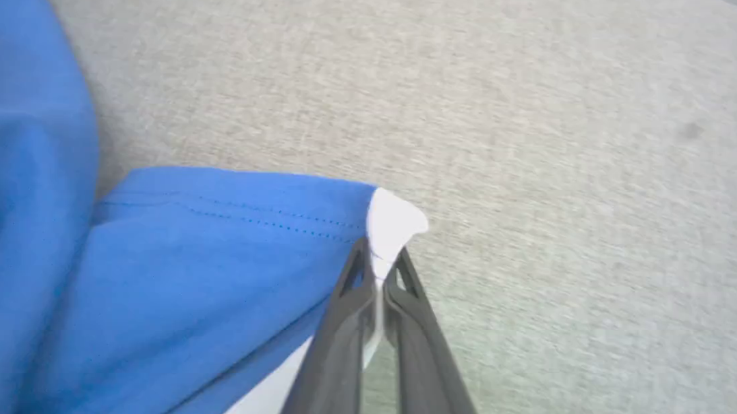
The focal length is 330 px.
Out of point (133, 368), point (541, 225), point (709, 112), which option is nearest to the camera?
point (133, 368)

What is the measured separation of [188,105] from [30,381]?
107 mm

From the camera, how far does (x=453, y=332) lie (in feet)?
0.388

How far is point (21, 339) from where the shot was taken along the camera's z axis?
0.090m

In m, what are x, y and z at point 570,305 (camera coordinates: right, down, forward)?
(0.076, 0.037, 0.124)

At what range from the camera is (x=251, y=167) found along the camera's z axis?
129 mm

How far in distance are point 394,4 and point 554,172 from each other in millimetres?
106

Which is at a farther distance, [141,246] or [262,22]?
[262,22]

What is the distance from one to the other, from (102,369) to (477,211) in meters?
0.139

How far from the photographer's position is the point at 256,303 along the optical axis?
0.111 meters

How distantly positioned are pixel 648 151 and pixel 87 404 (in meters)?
0.235

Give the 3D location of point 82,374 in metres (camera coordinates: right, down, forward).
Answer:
(-0.089, 0.052, 0.097)

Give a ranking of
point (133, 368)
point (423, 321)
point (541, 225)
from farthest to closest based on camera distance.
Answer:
point (541, 225), point (133, 368), point (423, 321)

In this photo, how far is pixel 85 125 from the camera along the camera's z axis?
0.117m

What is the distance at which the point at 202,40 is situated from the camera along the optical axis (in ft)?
0.471

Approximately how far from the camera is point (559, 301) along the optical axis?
124 millimetres

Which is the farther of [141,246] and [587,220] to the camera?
[587,220]

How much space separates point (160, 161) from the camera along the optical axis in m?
0.127

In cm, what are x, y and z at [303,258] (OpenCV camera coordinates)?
(-2.3, 1.8, 11.5)

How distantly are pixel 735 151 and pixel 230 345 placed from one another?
23.6 cm

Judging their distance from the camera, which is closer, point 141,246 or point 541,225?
point 141,246

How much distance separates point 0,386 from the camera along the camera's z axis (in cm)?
8.5
